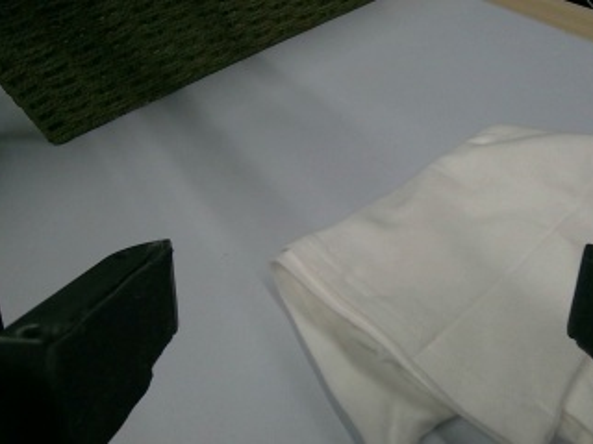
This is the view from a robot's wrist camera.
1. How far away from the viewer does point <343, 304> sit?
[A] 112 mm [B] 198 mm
[B]
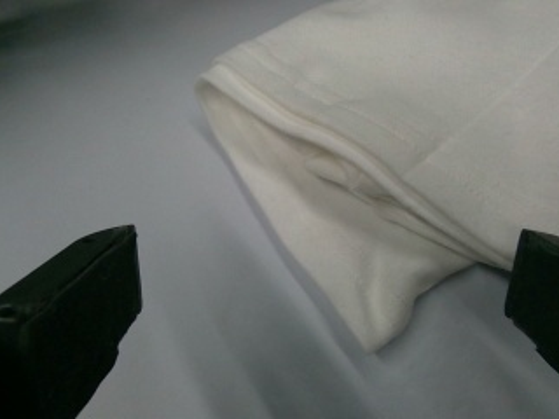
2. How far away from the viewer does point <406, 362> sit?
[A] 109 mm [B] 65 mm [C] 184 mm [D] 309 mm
[A]
